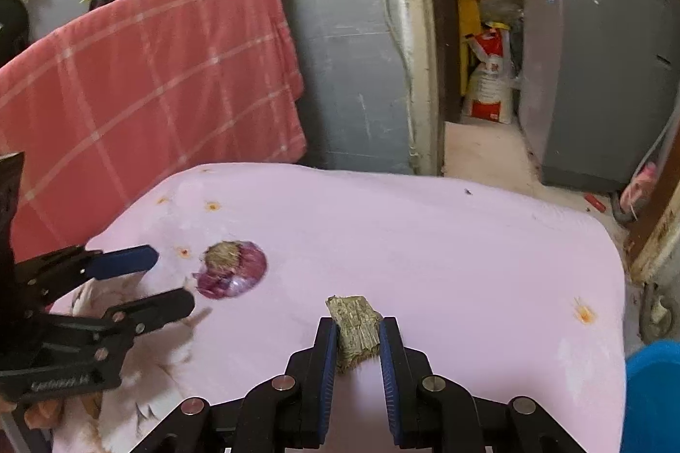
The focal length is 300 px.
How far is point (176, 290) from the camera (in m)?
0.146
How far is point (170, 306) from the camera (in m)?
0.138
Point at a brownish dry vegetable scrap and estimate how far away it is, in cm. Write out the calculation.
Pixel: (357, 320)
Edges: (352, 296), (363, 360)
Apparent span = √((363 - 352)² + (360 - 296)²) = 65 px
Physical span ≈ 2.9 cm
Distance from the camera = focal length · physical span / apparent span = 300 · 2.9 / 65 = 13.4 cm
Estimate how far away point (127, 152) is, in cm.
26.8
